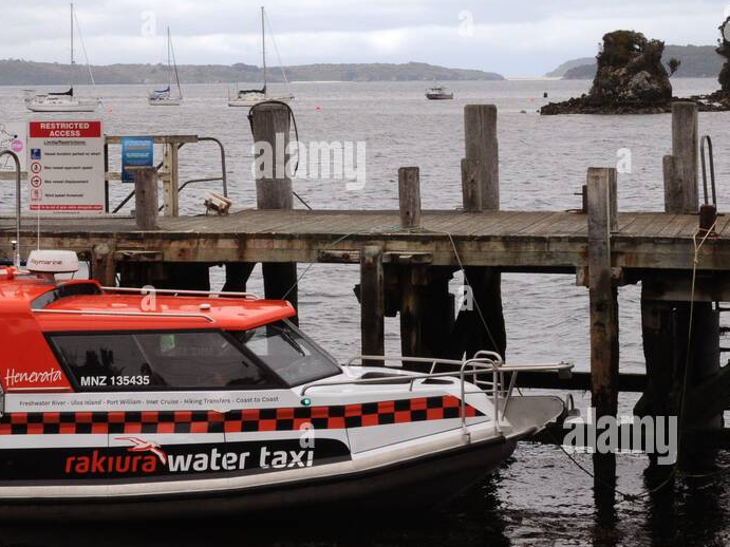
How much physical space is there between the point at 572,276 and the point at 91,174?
66.7 ft

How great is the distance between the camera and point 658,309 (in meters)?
15.2

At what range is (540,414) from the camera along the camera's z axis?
13.7 m

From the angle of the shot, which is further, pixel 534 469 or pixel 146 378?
pixel 534 469

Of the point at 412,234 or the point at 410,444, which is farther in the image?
the point at 412,234

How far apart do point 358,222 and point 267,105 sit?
2.39 metres

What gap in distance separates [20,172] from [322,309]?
1212 centimetres

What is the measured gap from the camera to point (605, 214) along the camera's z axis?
14442 mm

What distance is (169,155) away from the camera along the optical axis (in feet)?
59.6

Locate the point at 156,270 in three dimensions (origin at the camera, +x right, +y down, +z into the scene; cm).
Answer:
(-244, -3, 1637)

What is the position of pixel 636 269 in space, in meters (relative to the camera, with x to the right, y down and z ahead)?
(2.89, -0.04, 15.06)

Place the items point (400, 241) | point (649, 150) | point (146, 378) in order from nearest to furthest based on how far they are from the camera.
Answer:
point (146, 378), point (400, 241), point (649, 150)

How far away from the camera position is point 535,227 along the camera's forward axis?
16.0 metres

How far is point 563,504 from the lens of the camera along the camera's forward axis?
15650 mm

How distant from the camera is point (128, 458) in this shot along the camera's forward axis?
13.2 m

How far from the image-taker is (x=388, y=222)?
17.0m

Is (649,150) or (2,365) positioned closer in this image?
(2,365)

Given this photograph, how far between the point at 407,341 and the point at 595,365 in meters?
2.23

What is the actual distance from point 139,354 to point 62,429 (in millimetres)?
1063

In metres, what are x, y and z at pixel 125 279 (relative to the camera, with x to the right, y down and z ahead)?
(-2.82, 0.07, 16.40)

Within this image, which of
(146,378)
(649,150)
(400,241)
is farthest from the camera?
(649,150)

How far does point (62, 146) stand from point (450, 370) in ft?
18.2

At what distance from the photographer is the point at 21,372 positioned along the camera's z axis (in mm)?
13137
